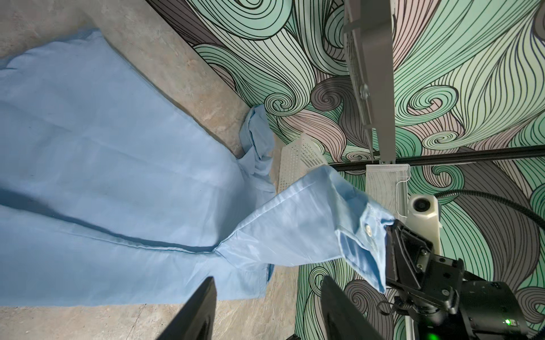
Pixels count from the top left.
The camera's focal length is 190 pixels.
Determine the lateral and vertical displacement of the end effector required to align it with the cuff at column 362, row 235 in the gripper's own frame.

You'd move 3.8 inches to the right and 1.9 inches down.

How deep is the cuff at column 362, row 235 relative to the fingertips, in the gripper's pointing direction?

3.3 inches more.

